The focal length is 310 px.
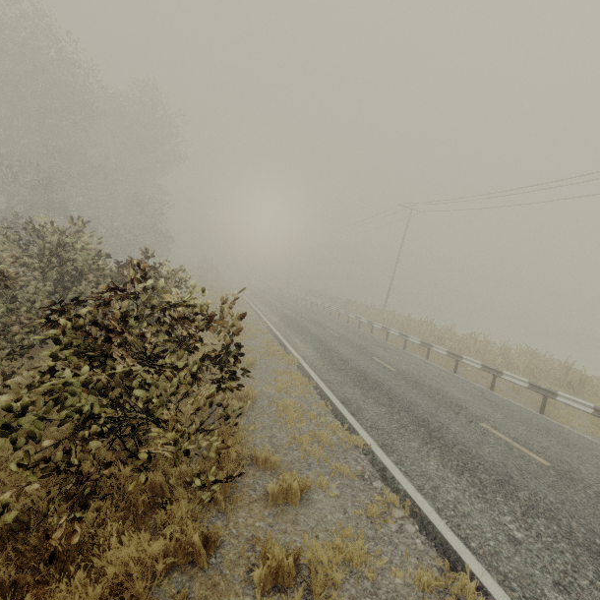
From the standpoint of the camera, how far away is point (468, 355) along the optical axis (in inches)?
650

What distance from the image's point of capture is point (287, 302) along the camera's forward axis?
108 feet

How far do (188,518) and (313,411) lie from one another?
4.49m

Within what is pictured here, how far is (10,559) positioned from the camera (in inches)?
125

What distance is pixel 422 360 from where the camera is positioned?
15535 millimetres

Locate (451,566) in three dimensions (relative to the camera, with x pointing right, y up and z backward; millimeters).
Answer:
(1866, -3272, -3815)

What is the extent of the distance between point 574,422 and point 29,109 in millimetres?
33444

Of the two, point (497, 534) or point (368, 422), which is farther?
point (368, 422)

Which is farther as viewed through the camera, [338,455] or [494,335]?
[494,335]

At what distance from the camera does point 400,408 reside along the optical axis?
8281 mm

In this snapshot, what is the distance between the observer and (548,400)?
1176cm

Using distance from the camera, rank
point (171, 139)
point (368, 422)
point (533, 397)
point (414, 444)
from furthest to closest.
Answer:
point (171, 139), point (533, 397), point (368, 422), point (414, 444)

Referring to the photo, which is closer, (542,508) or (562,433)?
(542,508)

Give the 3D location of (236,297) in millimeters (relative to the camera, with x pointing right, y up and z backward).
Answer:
(-784, 25, -3890)

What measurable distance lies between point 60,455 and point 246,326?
1380 centimetres

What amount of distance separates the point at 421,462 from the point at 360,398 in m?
2.85

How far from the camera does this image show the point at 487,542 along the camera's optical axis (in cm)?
414

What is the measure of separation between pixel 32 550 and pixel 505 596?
16.7 ft

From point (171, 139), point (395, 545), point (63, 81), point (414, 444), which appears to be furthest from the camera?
point (171, 139)

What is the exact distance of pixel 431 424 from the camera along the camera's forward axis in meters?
7.56

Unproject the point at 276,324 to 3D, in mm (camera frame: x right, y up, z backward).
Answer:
(-1370, -1452, -18627)
